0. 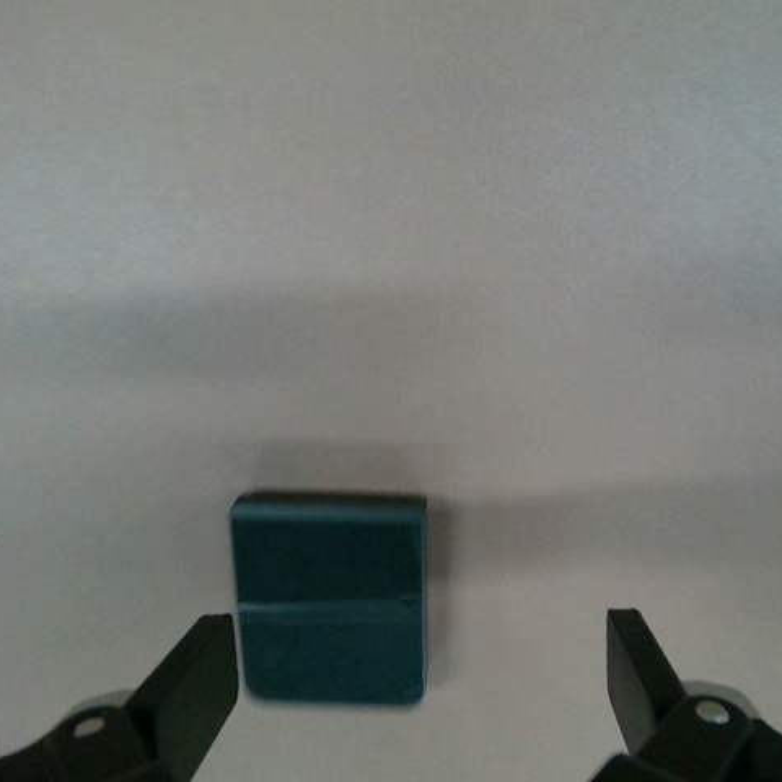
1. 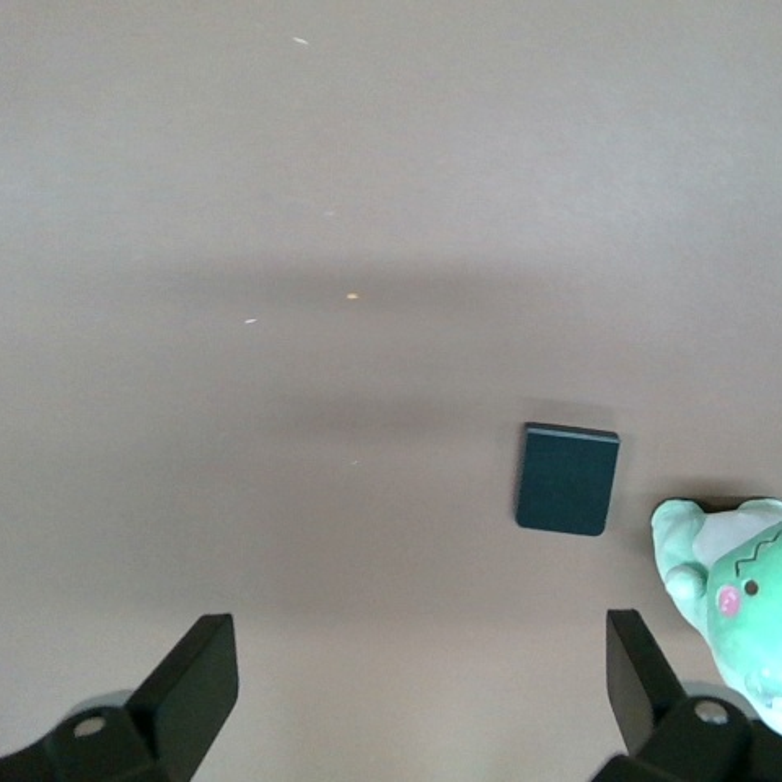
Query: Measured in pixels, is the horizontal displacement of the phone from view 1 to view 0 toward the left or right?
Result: Left
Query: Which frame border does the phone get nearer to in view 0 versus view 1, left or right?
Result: Left
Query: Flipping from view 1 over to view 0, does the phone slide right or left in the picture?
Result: Left
